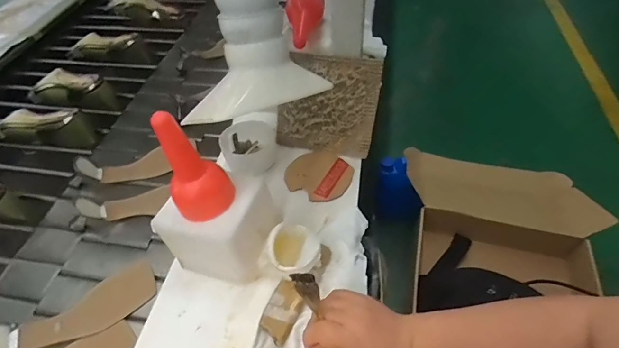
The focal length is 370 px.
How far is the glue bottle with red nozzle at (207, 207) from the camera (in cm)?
46.0
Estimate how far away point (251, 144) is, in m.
0.620
